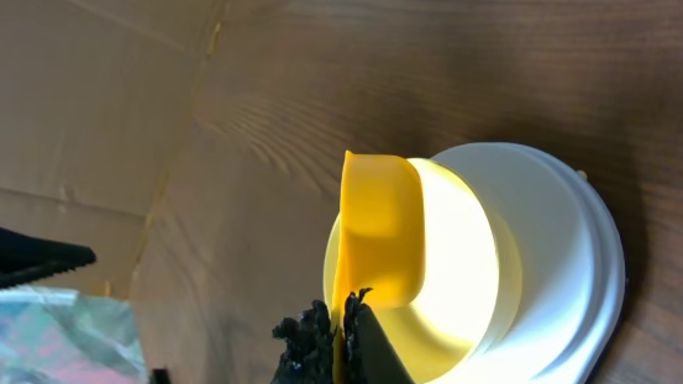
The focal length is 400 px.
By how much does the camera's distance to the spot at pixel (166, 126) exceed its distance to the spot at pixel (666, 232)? roughly 0.662 m
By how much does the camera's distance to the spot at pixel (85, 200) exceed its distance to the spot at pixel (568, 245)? roughly 0.626 m
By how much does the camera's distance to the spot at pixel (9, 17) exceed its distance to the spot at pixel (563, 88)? roughly 0.421 m
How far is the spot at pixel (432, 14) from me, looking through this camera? roughly 0.363 m
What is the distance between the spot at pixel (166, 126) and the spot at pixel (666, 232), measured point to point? roughly 0.871 m
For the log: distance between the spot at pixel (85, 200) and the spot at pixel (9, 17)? roughly 0.357 m
